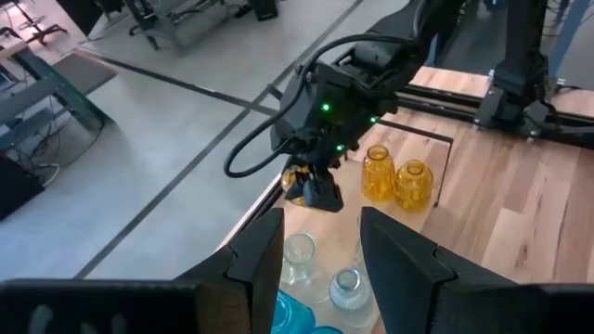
Input: From the wrist camera's view, which side of the yellow vase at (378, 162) faces toward the gripper: right or left?
Output: left
Input: From the camera's point of view, which way should the gripper move to get away from the yellow vase, right or left?
Output: left
